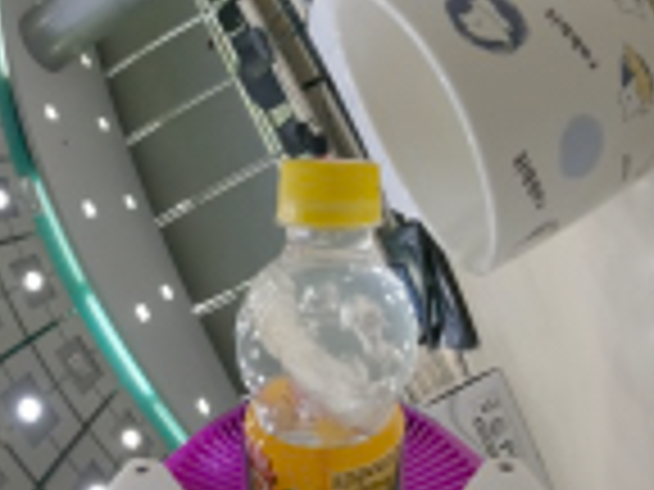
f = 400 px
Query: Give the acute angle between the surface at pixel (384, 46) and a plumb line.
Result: approx. 26°
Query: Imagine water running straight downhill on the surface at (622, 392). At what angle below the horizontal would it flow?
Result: approx. 0°
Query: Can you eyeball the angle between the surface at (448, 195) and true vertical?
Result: approx. 12°
